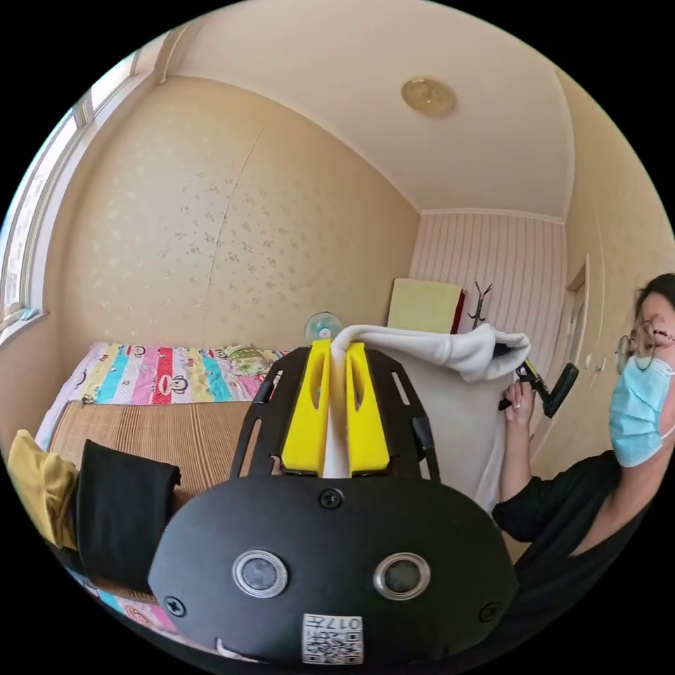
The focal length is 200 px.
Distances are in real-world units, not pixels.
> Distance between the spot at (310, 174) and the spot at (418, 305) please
7.7 feet.
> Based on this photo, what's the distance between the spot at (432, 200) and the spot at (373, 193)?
4.2 feet.
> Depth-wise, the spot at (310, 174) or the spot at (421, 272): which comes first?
The spot at (310, 174).
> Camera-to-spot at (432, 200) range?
9.1 feet.
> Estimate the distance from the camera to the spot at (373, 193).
7.8 feet.
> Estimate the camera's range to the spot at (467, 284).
9.0 feet.
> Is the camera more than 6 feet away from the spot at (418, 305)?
Yes.
